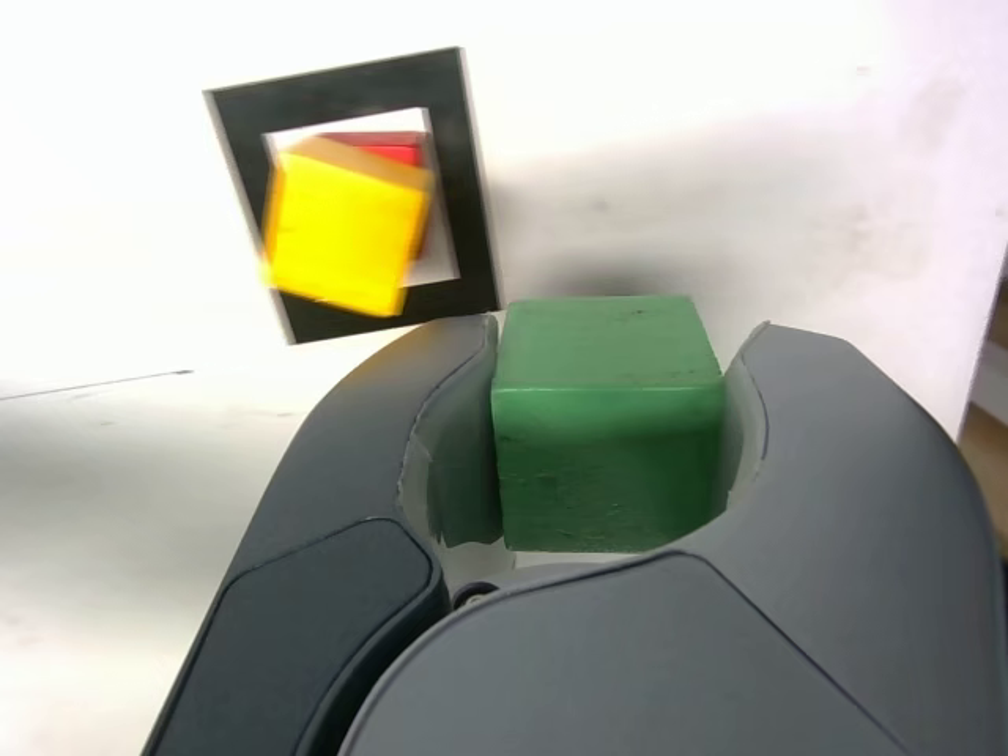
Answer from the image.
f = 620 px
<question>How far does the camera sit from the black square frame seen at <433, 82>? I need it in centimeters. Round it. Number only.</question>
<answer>23</answer>
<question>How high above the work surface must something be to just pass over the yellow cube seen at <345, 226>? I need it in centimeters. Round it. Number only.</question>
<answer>8</answer>
